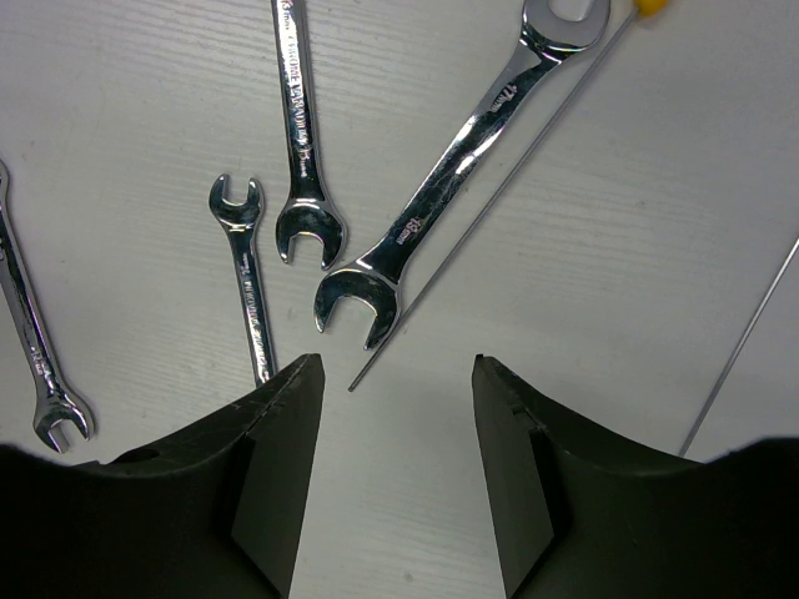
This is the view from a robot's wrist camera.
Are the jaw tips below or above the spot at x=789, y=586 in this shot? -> above
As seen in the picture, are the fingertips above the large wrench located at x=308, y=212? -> no
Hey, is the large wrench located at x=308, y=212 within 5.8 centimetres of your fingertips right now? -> no
